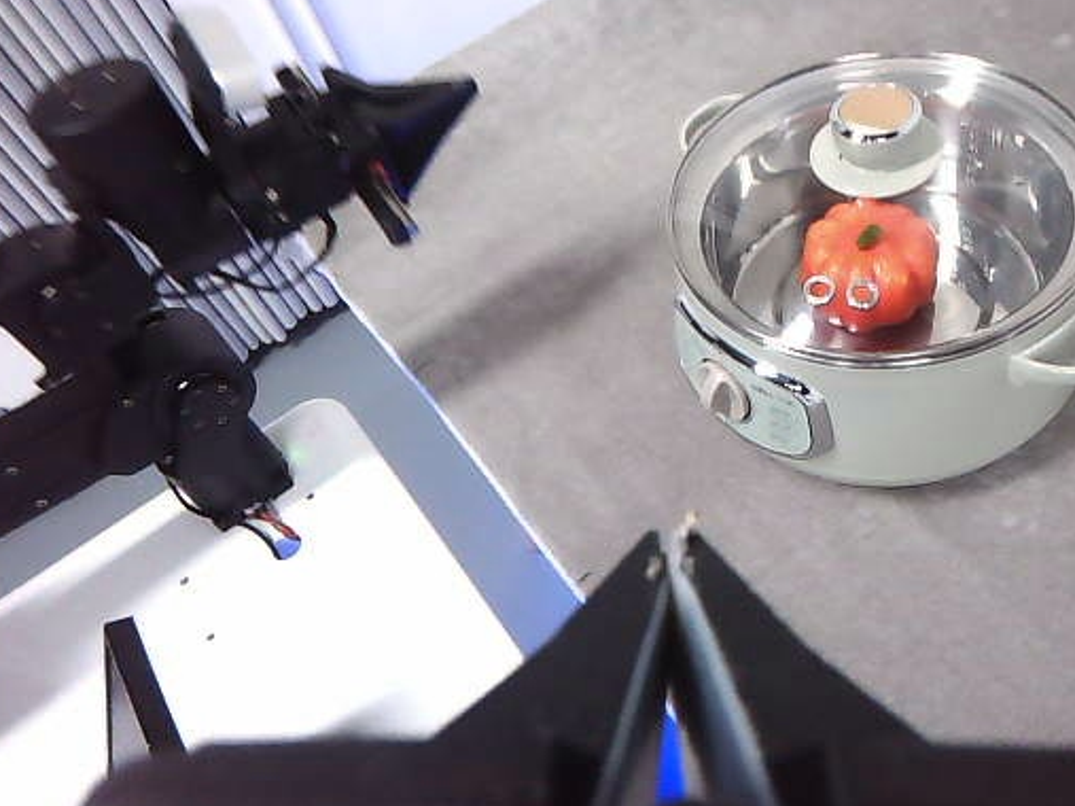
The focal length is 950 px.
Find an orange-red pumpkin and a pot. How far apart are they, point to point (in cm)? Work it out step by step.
Orange-red pumpkin: pixel (868, 259), depth ≈ 54.7 cm
Pot: pixel (889, 300), depth ≈ 54.9 cm
Offset in the image plane ≈ 2.6 cm
Depth offset = 54.9 - 54.7 = 0.2 cm
Distance = √(offset in the image plane² + depth offset²) = √(2.6² + 0.2²) = 2.6 cm
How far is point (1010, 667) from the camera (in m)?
0.50
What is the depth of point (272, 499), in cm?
64.2
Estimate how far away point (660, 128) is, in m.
0.81
